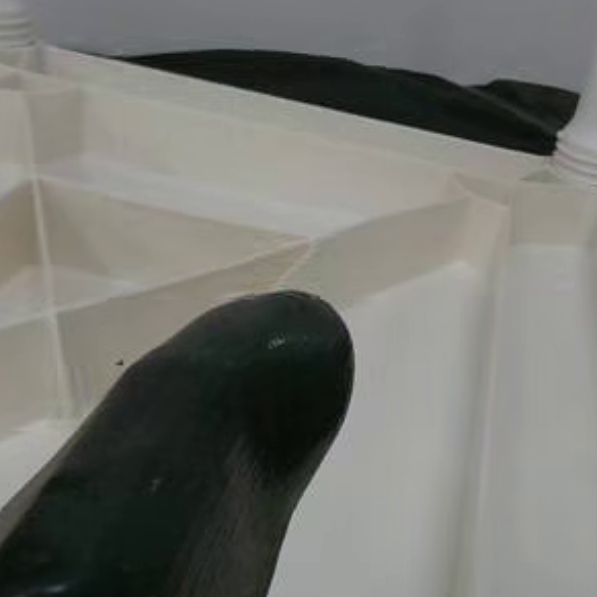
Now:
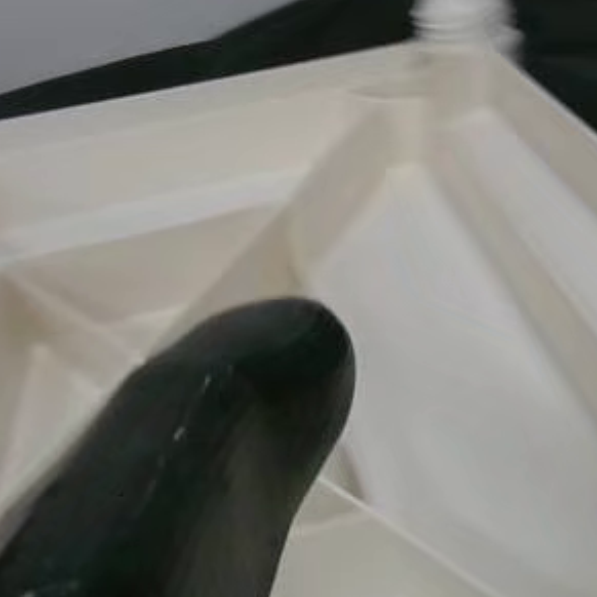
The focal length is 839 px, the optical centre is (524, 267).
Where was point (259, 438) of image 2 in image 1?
on the gripper
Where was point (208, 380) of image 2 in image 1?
on the gripper
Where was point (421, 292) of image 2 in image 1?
hidden
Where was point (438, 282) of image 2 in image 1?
hidden
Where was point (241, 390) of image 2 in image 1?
on the gripper
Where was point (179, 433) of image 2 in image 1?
on the gripper
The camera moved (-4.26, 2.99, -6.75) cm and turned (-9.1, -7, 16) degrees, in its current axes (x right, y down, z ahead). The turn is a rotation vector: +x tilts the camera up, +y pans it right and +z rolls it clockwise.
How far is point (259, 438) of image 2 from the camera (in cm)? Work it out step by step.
Match in image 1: it moves with the camera, so can't triangulate
Depth ≈ 7.6 cm
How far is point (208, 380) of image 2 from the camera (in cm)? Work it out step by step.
Match in image 1: it moves with the camera, so can't triangulate
Depth ≈ 7.3 cm
